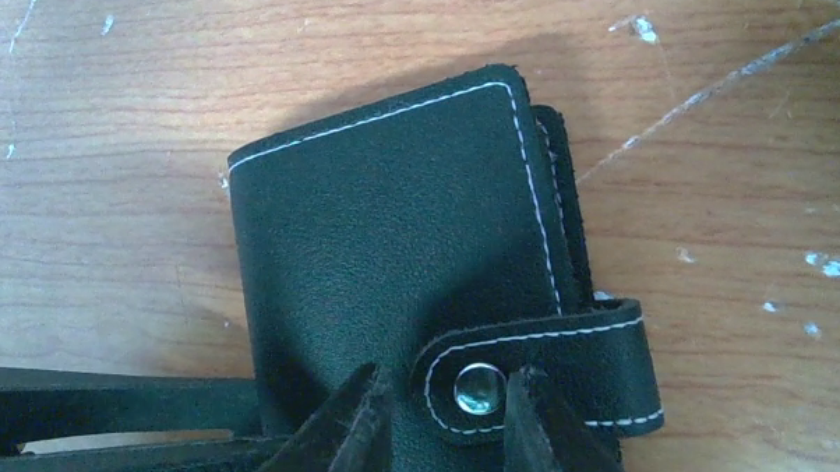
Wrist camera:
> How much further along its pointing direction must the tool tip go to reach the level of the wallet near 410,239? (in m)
I'd say 0.02 metres.
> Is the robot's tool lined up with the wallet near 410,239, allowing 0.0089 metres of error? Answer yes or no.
no
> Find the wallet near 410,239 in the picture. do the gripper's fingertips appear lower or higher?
In the picture, the gripper's fingertips appear lower than the wallet near 410,239.
